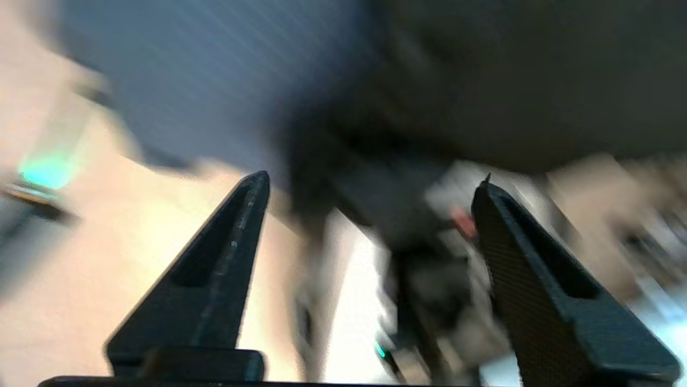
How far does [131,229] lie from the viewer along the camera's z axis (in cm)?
70.8

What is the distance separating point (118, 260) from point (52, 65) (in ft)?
1.249

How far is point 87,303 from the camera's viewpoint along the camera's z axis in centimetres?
71.9

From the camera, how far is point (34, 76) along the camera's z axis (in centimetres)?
59.1

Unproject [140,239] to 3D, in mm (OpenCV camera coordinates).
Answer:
(-418, 85, 718)

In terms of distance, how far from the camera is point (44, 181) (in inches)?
25.12

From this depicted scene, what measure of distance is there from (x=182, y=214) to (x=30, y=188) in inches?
10.32

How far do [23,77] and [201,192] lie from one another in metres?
0.344

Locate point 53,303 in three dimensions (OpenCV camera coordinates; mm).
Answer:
(-585, 213, 700)

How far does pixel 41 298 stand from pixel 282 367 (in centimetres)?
53.8

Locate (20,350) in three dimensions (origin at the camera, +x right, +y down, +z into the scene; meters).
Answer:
(-0.654, 0.309, 0.703)

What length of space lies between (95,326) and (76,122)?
0.426m

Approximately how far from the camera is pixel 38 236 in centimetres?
62.6

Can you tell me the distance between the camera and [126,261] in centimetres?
72.1

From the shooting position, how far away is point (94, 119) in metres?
0.636

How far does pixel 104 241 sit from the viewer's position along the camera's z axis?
69.8 cm

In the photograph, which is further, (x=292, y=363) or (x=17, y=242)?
(x=292, y=363)

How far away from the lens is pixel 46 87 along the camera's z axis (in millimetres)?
600

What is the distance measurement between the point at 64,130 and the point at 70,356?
18.81 inches

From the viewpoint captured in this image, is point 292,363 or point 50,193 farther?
point 292,363

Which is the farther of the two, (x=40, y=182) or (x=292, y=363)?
(x=292, y=363)
